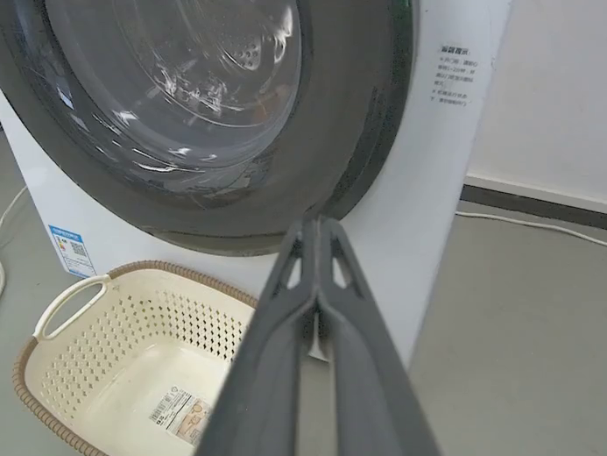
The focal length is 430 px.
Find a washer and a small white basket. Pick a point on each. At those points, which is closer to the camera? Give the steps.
Washer: at (236, 42), depth ≈ 43.8 cm
Small white basket: at (119, 375), depth ≈ 63.5 cm
Compare the depths: 43.8 < 63.5
Closer to the camera: washer
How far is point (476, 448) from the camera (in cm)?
56.9
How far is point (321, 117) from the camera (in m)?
0.376
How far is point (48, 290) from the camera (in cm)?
77.4
